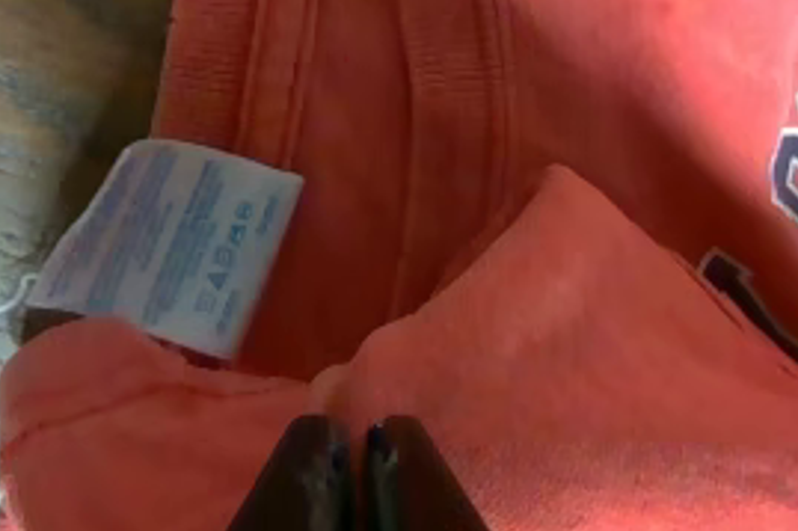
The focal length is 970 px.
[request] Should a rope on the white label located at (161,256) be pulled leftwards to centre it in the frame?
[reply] no
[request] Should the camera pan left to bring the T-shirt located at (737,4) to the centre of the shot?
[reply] no
